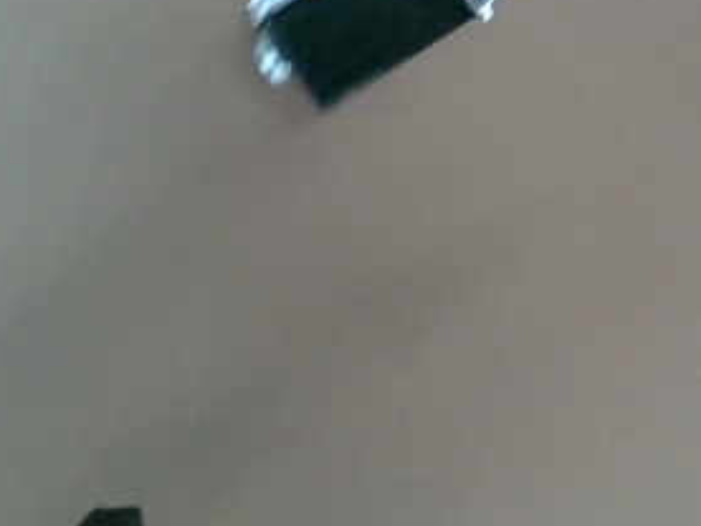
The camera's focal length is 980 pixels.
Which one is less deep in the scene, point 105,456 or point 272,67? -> Closer: point 272,67
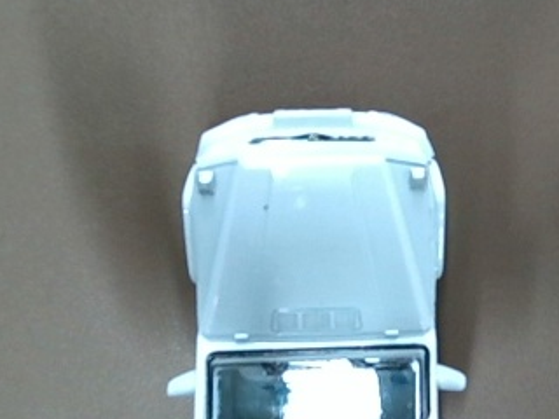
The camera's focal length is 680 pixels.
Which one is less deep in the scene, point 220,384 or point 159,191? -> Closer: point 220,384
